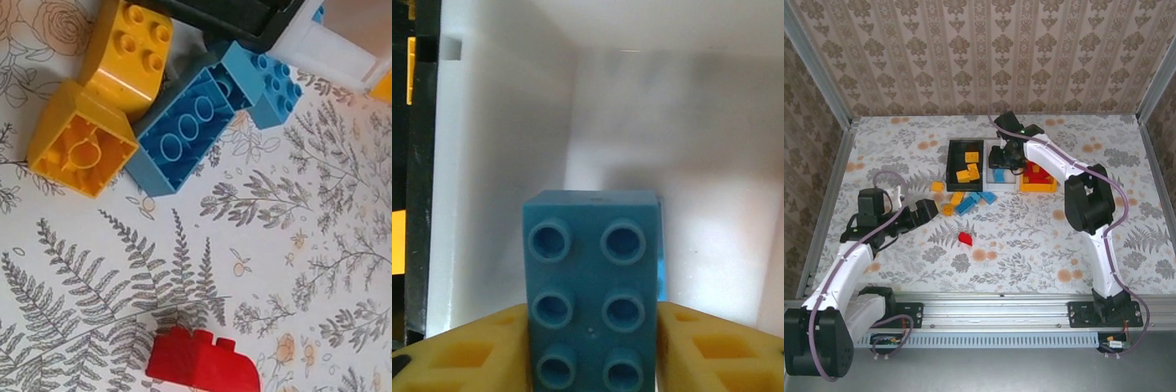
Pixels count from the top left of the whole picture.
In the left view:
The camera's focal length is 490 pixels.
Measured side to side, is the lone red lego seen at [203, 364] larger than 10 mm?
yes
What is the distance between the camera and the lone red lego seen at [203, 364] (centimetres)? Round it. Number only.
21
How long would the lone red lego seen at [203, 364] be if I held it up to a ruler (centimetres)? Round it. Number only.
5
